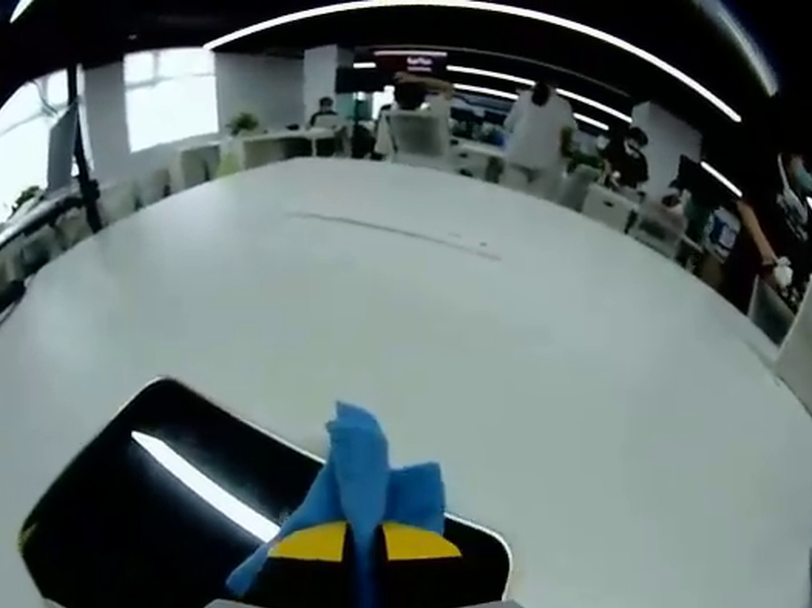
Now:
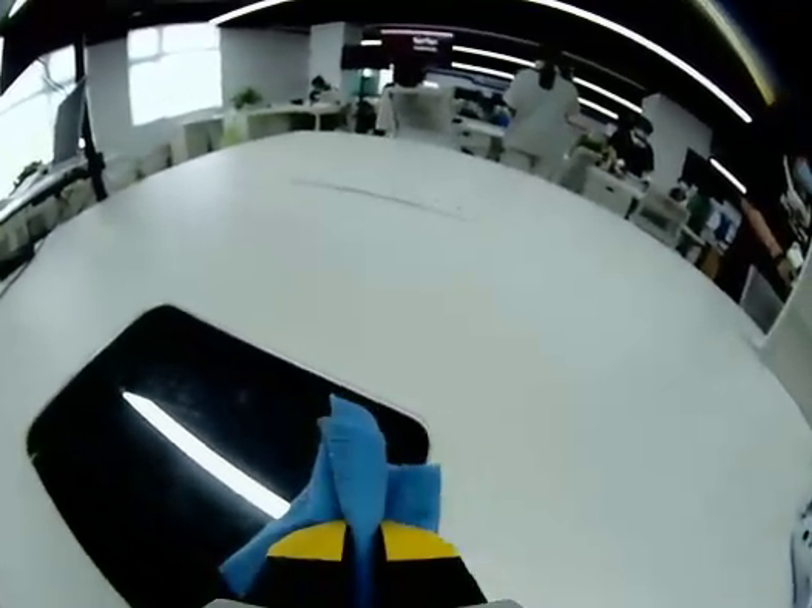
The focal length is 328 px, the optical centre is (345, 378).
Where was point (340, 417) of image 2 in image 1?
moved
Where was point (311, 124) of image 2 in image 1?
[307, 149]
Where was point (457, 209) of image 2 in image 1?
[474, 243]
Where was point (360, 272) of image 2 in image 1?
[382, 330]
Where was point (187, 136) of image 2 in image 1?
[184, 163]
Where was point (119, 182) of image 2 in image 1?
[116, 211]
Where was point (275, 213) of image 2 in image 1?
[279, 254]
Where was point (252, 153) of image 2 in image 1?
[250, 183]
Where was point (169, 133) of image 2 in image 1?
[166, 159]
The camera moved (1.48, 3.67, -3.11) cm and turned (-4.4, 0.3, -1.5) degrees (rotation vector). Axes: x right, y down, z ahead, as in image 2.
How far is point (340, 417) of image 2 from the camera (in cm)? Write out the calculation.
Same point in image 1: it moved, so can't triangulate
Depth by eye ~ 13.4 cm
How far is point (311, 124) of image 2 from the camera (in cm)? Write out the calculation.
Same point in image 1: (307, 149)
Lens distortion: too large to triangulate
Depth by eye ~ 343.3 cm
